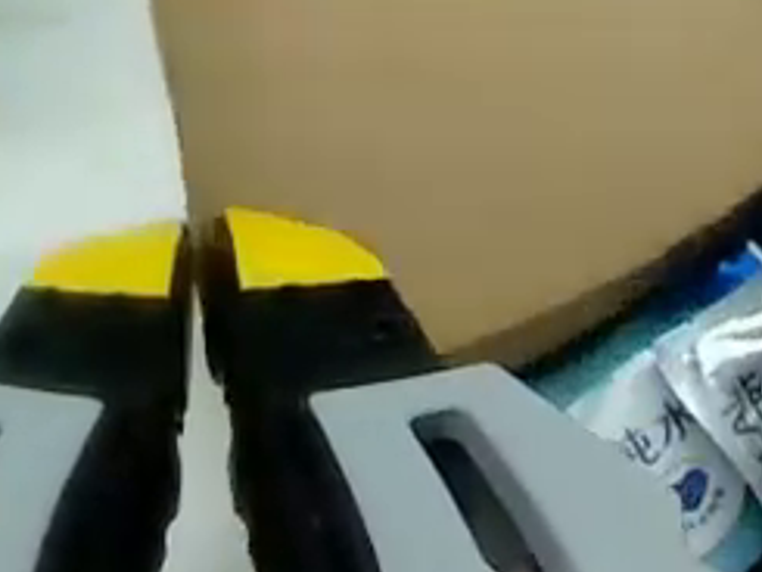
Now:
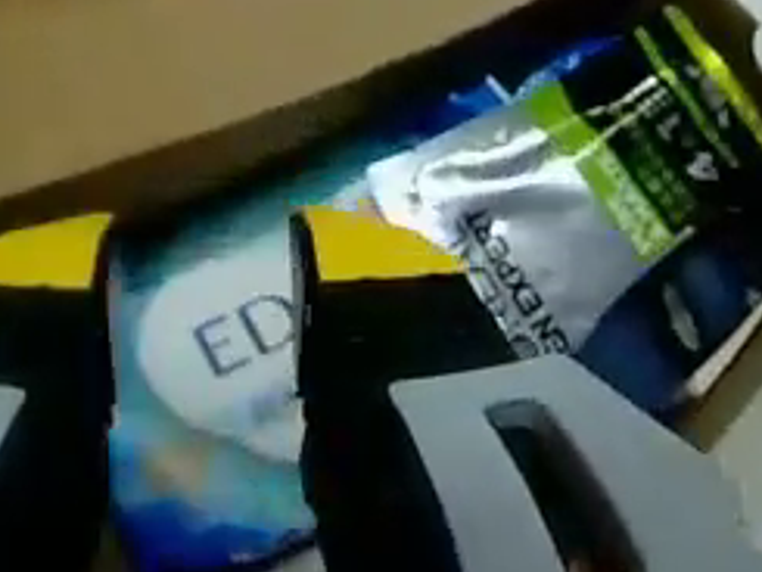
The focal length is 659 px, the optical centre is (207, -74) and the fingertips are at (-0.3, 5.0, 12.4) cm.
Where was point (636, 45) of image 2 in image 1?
out of view
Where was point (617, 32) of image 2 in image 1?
out of view
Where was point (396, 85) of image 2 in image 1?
[673, 266]
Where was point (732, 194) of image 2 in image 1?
out of view
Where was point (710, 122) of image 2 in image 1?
out of view
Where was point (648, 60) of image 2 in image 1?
out of view
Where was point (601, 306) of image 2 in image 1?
out of view
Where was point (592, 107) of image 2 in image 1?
out of view
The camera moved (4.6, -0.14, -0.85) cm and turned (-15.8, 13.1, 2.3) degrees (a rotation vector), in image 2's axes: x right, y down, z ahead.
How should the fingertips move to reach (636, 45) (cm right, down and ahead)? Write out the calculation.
In image 1: out of view, so can't triangulate
Estimated depth: about 21.4 cm
Right of the camera: about 16.7 cm
Down from the camera: about 4.6 cm
Offset = (right, down, depth) - fingertips = (16.7, 4.6, 21.4) - (-0.3, 5.0, 12.4) = (17.0, -0.4, 9.0) cm
Would the fingertips close on that exact spot? no
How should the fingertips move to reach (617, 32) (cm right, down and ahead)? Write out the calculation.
In image 1: out of view, so can't triangulate
Estimated depth: about 22.1 cm
Right of the camera: about 16.2 cm
Down from the camera: about 4.2 cm
Offset = (right, down, depth) - fingertips = (16.2, 4.2, 22.1) - (-0.3, 5.0, 12.4) = (16.5, -0.8, 9.7) cm
Would the fingertips close on that exact spot? no
